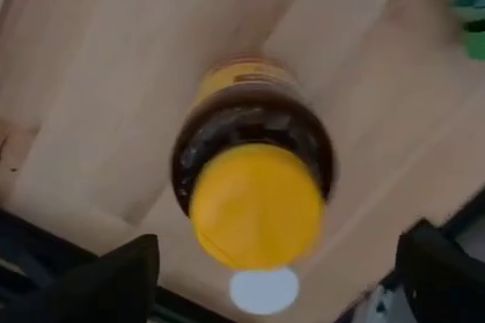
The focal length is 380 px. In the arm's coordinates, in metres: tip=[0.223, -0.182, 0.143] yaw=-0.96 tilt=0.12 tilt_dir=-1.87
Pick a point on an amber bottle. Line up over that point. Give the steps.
Amber bottle: at (252, 173)
Going straight down, the gripper lands at: (273, 215)
Gap right in the image: about -0.007 m
Gap up in the image: about 0.016 m
Image right, in the arm's axes = (cos(yaw), sin(yaw)) = (cos(-0.96), sin(-0.96)) = (0.574, -0.819)
Image up, in the arm's axes = (-sin(yaw), cos(yaw)) = (0.819, 0.574)
Move = gap right * image right + gap up * image up = -0.007 * (0.574, -0.819) + 0.016 * (0.819, 0.574) = (0.009, 0.015) m
New position = tip + move = (0.223, -0.182) + (0.009, 0.015) = (0.232, -0.167) m
Length of the move = sqrt(0.009^2 + 0.015^2) = 0.017 m
Already lined up (within 0.02 m)? 0.017 < 0.02, so yes
